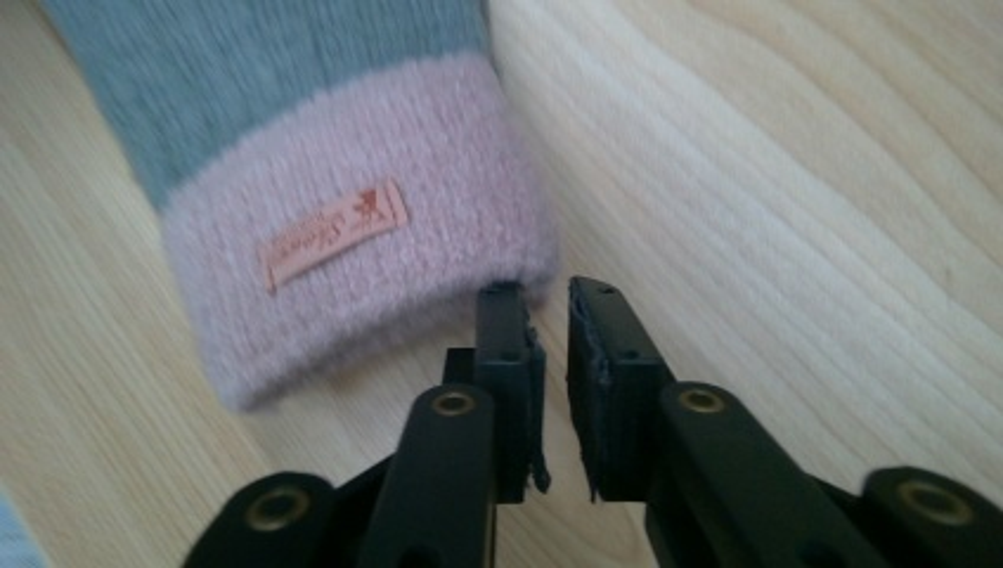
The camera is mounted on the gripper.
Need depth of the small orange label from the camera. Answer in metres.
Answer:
~0.10 m
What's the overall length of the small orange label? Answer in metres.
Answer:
~0.03 m
